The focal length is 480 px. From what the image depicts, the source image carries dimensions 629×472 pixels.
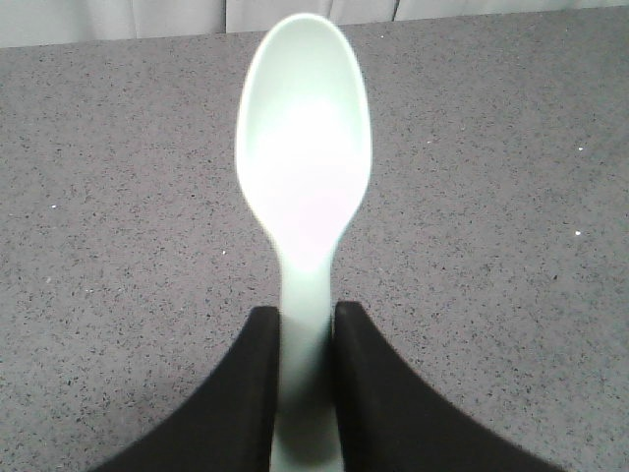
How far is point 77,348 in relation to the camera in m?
0.371

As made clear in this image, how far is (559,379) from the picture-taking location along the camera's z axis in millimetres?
400

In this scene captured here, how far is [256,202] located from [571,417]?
38.3 cm

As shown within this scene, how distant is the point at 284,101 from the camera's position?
0.389 feet

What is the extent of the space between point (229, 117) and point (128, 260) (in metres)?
0.191

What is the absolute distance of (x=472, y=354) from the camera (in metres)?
0.403

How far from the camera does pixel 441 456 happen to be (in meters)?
0.061

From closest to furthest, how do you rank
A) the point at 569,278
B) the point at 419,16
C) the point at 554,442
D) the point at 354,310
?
the point at 354,310
the point at 554,442
the point at 569,278
the point at 419,16

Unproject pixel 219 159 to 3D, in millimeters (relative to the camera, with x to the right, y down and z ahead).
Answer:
(-84, -54, 487)

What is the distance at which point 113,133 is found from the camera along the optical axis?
49.0cm

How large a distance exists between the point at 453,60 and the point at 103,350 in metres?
0.520

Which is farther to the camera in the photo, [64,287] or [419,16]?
[419,16]

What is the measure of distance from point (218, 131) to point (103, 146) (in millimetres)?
113

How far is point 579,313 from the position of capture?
0.436 m

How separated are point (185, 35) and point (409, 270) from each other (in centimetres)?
38.6

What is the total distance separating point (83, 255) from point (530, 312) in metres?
0.391

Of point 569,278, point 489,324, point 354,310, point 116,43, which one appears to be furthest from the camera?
point 116,43

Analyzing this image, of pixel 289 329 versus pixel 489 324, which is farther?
pixel 489 324

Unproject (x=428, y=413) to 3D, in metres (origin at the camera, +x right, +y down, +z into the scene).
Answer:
(0.019, 0.030, 0.073)

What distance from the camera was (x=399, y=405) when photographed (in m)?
0.075

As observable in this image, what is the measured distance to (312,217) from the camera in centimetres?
11.7

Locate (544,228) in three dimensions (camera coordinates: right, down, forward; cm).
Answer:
(24.0, 1.5, 48.6)

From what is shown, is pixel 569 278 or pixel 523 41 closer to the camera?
pixel 569 278
